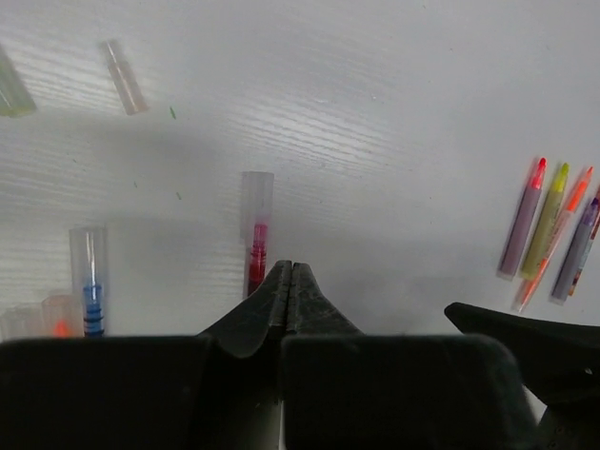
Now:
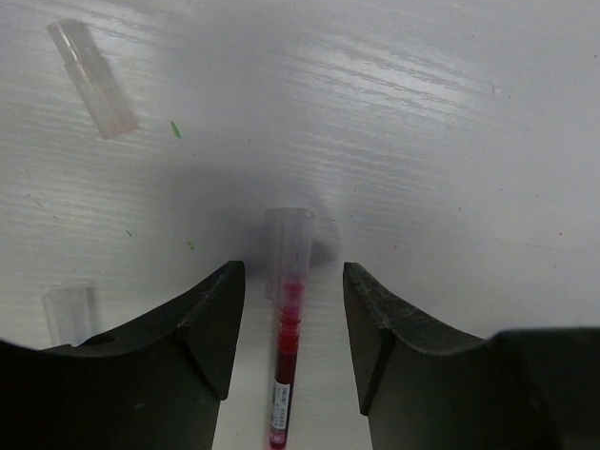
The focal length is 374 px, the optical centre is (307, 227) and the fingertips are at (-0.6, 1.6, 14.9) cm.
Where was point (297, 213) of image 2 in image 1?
[261, 173]
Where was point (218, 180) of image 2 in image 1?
[200, 147]
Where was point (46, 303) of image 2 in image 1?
[71, 235]
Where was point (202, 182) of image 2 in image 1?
[189, 148]
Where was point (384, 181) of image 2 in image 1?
[311, 152]
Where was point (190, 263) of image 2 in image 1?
[178, 209]
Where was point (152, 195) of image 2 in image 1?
[154, 157]
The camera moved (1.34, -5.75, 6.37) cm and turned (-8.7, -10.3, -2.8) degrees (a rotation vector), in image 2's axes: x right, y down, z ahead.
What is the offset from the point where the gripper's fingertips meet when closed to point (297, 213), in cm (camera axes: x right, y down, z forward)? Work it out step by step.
Same point in image 1: (261, 173)
Lens distortion: small
With the camera's turn undone = (261, 173) rotated by (8.7, 10.3, 2.8) degrees = (332, 113)
Shift in y = 113 − 213 = -100 px
Pixels from centre = 113 − 227 = -114 px
Depth = (focal length × move down − pixels from centre × move ahead) ÷ shift = (374 × (-5.75) − (-114) × 6.37) ÷ (-100) = (-2150.5 − (-726.18)) ÷ (-100) = -1424.32 ÷ (-100) = 14.2 cm
Right of the camera = (x − centre x) × depth ÷ focal length = (297 − 307) × 14.2 ÷ 374 = -0.4 cm
Down from the camera = (y − centre y) × depth ÷ focal length = (213 − 227) × 14.2 ÷ 374 = -0.5 cm
Offset = (right, down, depth) − fingertips = (-0.4, -0.5, 14.2) − (-0.6, 1.6, 14.9) = (0.2, -2.1, -0.7) cm
If I closed now, would that point be between the fingertips? no
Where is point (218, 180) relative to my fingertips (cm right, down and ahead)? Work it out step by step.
Same point in image 1: (200, 147)
Lens distortion: small
With the camera's turn undone = (200, 147) rotated by (8.7, 10.3, 2.8) degrees = (272, 85)
Shift in y = 85 − 180 = -95 px
Pixels from centre = 85 − 227 = -142 px
Depth = (focal length × move down − pixels from centre × move ahead) ÷ shift = (374 × (-5.75) − (-142) × 6.37) ÷ (-95) = (-2150.5 − (-904.54)) ÷ (-95) = -1245.96 ÷ (-95) = 13.1 cm
Right of the camera = (x − centre x) × depth ÷ focal length = (218 − 307) × 13.1 ÷ 374 = -3.1 cm
Down from the camera = (y − centre y) × depth ÷ focal length = (180 − 227) × 13.1 ÷ 374 = -1.6 cm
Offset = (right, down, depth) − fingertips = (-3.1, -1.6, 13.1) − (-0.6, 1.6, 14.9) = (-2.5, -3.2, -1.8) cm
If I closed now, would that point be between the fingertips? no
